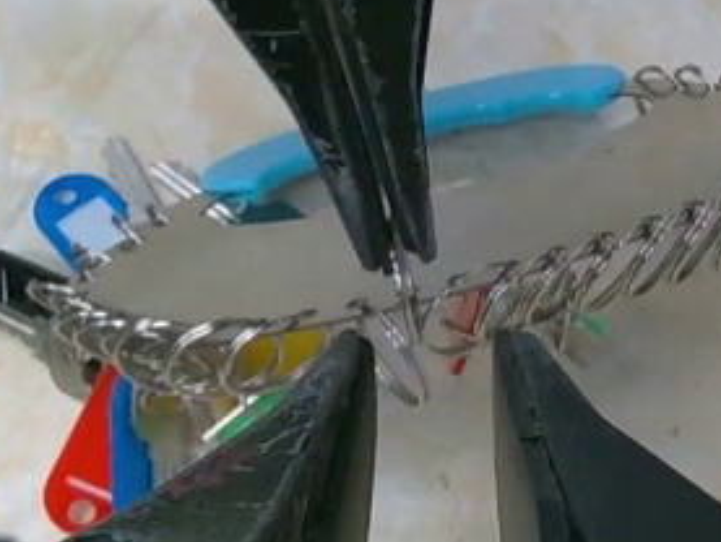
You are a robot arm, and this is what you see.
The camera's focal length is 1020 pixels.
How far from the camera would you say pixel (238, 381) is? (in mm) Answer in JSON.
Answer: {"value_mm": 194}
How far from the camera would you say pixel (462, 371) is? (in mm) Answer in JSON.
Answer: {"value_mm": 268}
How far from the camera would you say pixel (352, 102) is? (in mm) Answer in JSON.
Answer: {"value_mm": 153}
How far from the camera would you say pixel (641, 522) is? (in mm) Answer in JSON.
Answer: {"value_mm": 80}
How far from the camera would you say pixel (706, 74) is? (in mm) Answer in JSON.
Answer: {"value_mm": 292}
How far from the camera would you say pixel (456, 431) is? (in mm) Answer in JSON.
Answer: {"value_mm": 264}
